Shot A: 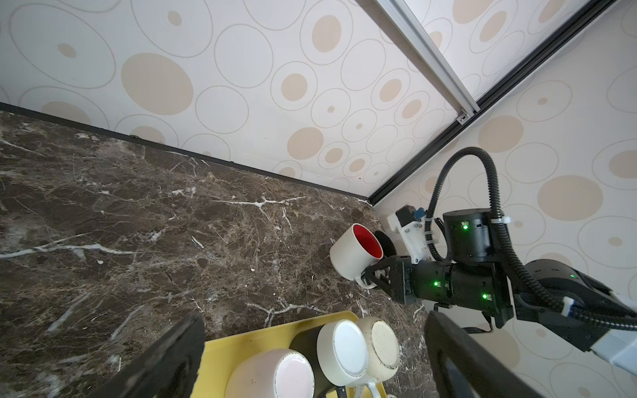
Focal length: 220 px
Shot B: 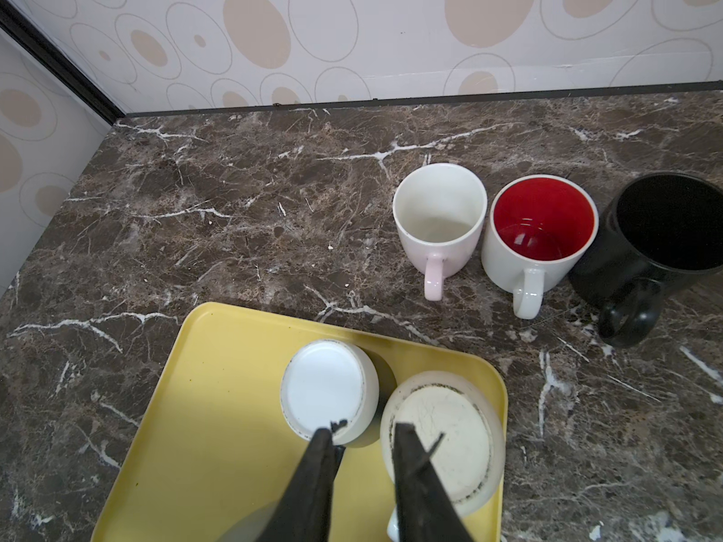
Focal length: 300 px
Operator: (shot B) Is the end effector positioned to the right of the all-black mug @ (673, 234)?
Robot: no
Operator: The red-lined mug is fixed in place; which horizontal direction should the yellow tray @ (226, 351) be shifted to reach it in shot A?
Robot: right
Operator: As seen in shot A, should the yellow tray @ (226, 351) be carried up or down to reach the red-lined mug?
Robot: up
